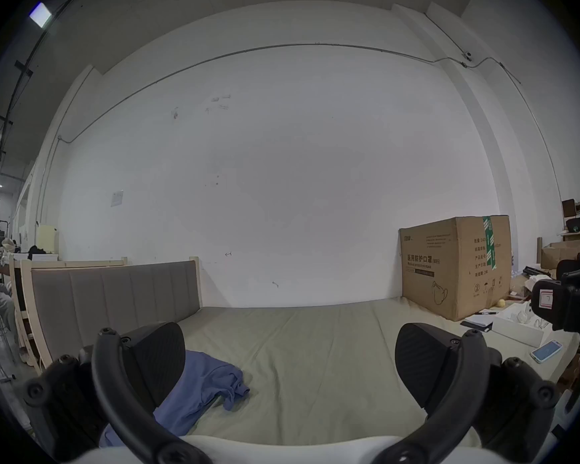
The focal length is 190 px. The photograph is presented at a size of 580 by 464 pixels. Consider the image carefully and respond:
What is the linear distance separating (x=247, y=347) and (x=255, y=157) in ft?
4.171

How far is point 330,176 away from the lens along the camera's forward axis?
4.346ft

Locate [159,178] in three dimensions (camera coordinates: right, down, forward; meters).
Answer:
(-1.204, -0.499, 1.434)

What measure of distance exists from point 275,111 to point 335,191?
877mm

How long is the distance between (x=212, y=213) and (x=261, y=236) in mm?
430

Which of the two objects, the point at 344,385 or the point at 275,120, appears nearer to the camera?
the point at 344,385

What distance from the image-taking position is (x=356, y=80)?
1.392 m

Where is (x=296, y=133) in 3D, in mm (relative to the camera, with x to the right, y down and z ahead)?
(52, -784, 1374)

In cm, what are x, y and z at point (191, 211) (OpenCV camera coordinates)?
(-78.8, -16.6, 137.8)

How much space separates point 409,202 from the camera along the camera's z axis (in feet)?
4.135

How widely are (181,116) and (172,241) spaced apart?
126.8 cm

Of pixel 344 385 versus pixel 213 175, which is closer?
pixel 344 385

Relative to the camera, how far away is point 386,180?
129.0 cm

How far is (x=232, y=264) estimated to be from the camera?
131.7 cm

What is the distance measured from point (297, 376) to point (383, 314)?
64.6 centimetres

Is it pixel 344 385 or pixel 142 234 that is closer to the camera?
pixel 344 385

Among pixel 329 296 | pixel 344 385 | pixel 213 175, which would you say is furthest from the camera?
pixel 213 175

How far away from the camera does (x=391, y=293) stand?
1.214 metres

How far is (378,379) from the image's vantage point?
1.290 ft

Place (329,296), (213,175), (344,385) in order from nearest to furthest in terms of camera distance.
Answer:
(344,385) → (329,296) → (213,175)

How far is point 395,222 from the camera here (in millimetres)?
1259

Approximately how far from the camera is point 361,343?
0.633 m

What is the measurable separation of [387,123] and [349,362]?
1.727m
